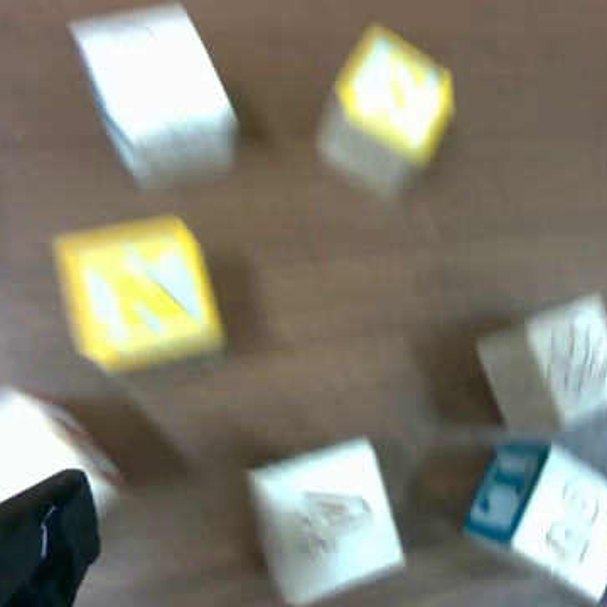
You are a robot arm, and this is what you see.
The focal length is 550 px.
**Question:** Suppose a toss meant for the plain-faced cube seen at (x=555, y=365) hit the yellow cube seen at (x=139, y=302) instead. Did it go wide to the left or right of the target, as seen by the camera? Answer in JSON.
**Answer:** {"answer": "left"}

**Question:** From the camera's view, which way, left or right, would the gripper need to slide to meet the plain-faced cube seen at (x=555, y=365)? Answer in JSON.
**Answer:** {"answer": "right"}

**Question:** Reading the photo as a north-up map, which of the pale wooden cube seen at (x=166, y=107) or the plain-faced cube seen at (x=555, y=365) would you reach first when walking in from its southern edge? Answer in JSON.
**Answer:** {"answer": "the plain-faced cube"}

**Question:** Rejecting the object shown lower in the frame, which of the pale wooden cube seen at (x=166, y=107) or the plain-faced cube seen at (x=555, y=365) would be chosen? Answer in JSON.
**Answer:** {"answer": "the pale wooden cube"}

